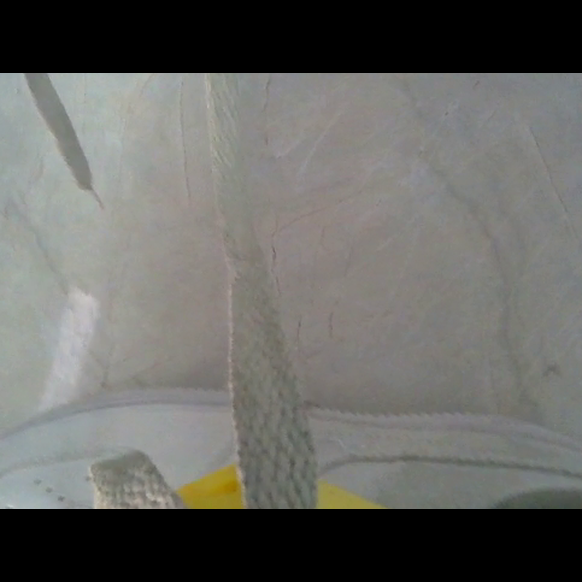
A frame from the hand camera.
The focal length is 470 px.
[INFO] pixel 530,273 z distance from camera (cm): 26
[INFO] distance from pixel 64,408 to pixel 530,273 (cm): 25
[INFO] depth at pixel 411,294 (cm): 25
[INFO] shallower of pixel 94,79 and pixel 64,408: pixel 64,408
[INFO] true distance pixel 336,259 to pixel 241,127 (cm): 10
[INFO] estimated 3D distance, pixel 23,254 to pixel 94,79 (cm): 12
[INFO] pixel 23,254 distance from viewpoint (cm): 26
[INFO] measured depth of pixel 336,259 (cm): 26
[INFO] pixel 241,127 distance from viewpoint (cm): 28
